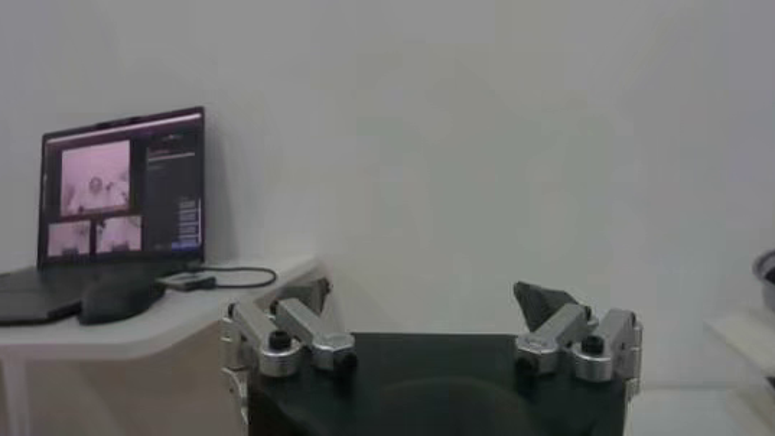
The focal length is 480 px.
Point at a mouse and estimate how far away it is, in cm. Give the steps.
Position in the image: (119, 298)
Edge pixels: (82, 304), (161, 295)
Size in pixels = √((161 - 82)² + (304 - 295)²) = 80 px
Real size ≈ 7.8 cm
Depth = focal length × real size / size in pixels = 480 × 7.8 / 80 = 46.8 cm
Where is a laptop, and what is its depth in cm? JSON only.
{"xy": [121, 168], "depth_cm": 78.0}
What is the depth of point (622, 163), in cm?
61.8
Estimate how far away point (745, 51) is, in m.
0.59
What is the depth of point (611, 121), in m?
0.62
